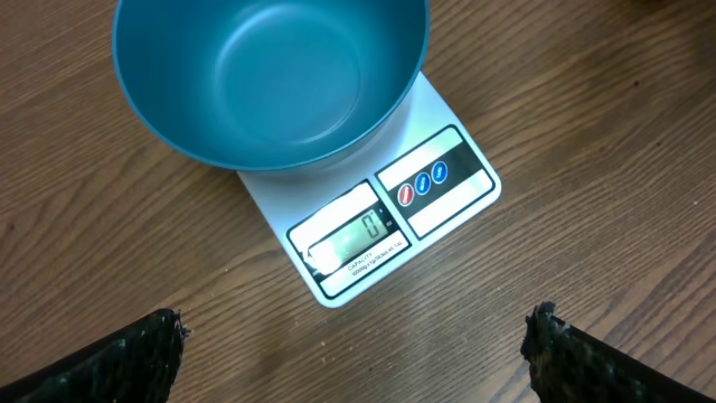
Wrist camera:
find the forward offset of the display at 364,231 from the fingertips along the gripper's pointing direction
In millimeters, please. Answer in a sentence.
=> Along where the gripper points, the separation between its tips and the display at 364,231 is 144 mm.
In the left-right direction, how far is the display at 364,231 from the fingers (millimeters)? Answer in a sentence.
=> The side-to-side move that centers the gripper on the display at 364,231 is 4 mm right.
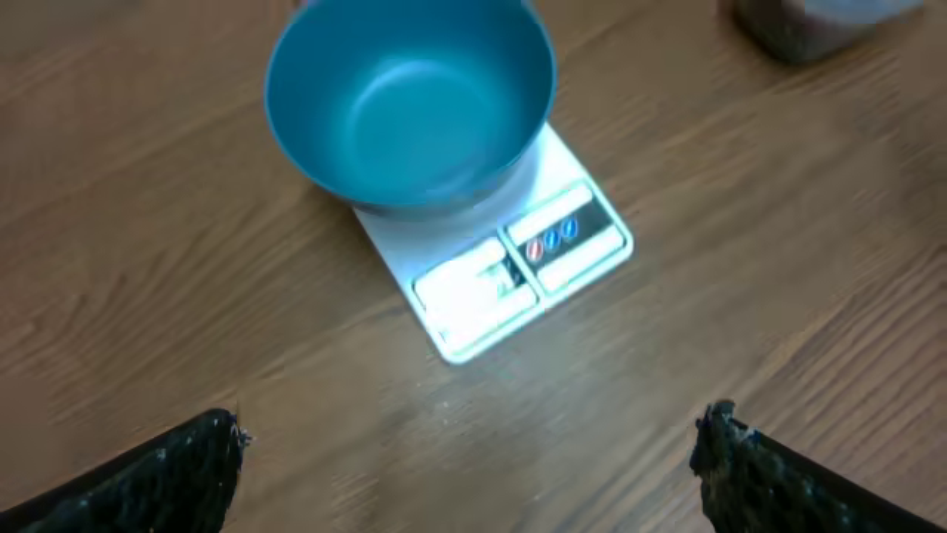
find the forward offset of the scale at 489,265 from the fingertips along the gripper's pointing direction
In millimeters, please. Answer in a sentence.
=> Along where the gripper points, the separation between its tips and the scale at 489,265 is 220 mm.
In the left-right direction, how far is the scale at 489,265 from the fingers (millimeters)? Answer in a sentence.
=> The side-to-side move that centers the gripper on the scale at 489,265 is 9 mm right.
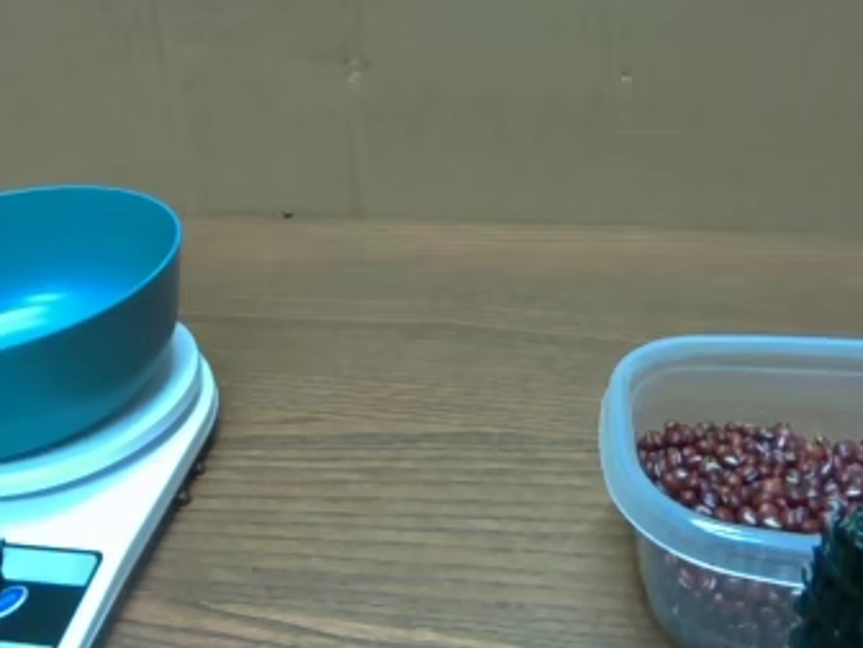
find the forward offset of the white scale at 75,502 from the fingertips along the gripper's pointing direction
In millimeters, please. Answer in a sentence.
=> Along where the gripper points, the separation between its tips and the white scale at 75,502 is 195 mm.
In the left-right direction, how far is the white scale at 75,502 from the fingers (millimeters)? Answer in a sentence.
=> The side-to-side move that centers the gripper on the white scale at 75,502 is 138 mm left.
